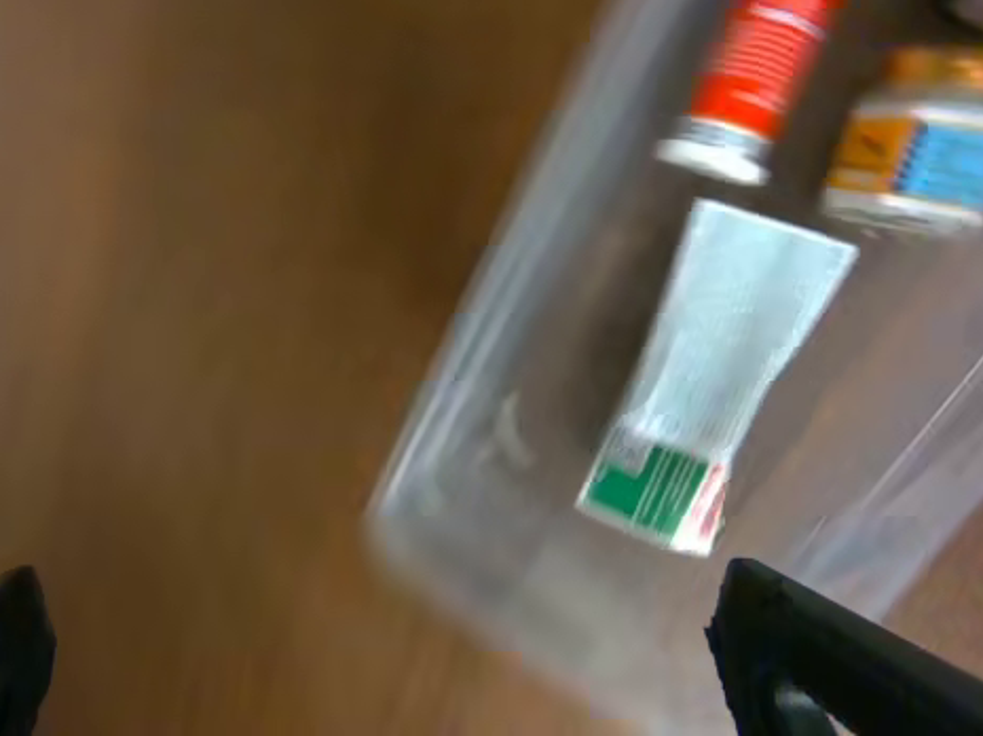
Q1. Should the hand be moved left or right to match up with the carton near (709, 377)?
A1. right

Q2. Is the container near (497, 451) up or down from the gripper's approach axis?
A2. down

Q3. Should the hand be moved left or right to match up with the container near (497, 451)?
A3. right

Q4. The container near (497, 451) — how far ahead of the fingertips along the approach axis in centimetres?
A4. 18.8

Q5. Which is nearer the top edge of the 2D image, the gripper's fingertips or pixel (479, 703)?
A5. the gripper's fingertips

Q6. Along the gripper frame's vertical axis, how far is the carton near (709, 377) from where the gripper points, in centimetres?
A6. down: 4.1

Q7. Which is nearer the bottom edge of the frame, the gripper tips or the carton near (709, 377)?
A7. the gripper tips

